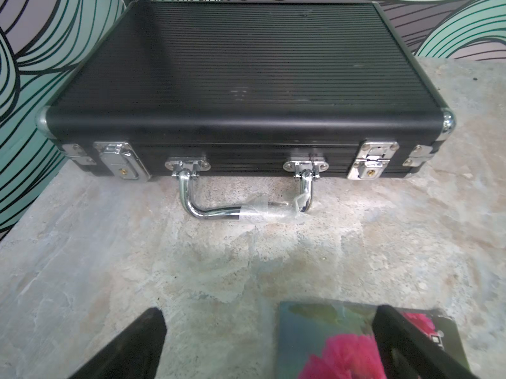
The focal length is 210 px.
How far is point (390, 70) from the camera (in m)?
0.17
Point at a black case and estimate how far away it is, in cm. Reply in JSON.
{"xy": [250, 86], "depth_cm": 16.5}
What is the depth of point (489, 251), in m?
0.16
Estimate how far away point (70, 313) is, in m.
0.15
